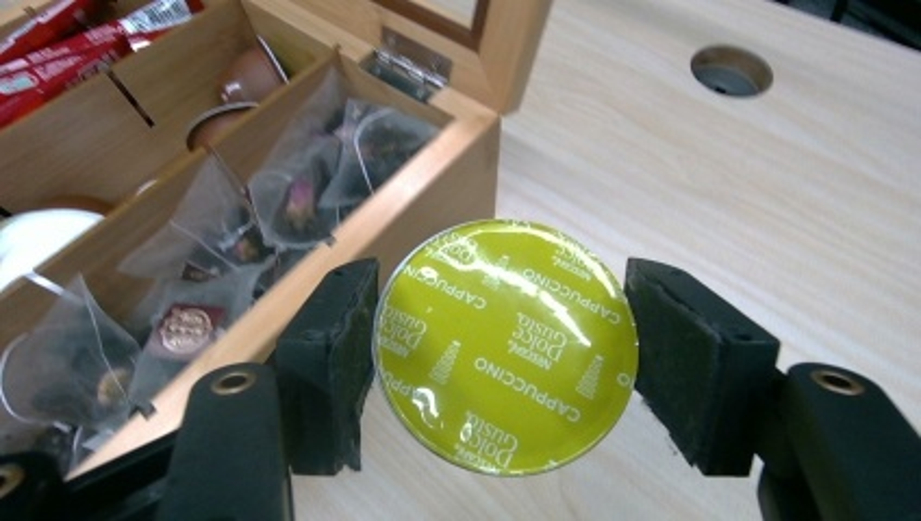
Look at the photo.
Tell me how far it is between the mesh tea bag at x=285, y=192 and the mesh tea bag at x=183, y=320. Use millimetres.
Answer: 57 millimetres.
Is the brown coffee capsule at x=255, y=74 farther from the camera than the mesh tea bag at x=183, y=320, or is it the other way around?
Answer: The brown coffee capsule.
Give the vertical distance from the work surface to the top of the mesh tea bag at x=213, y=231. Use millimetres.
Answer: 67 millimetres.
